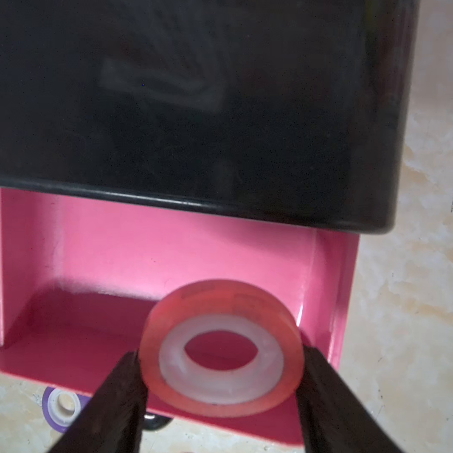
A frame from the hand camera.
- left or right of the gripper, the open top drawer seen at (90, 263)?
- left
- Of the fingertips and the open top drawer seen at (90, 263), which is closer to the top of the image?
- the open top drawer seen at (90, 263)
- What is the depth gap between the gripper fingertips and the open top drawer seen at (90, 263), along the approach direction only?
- 7.7 cm
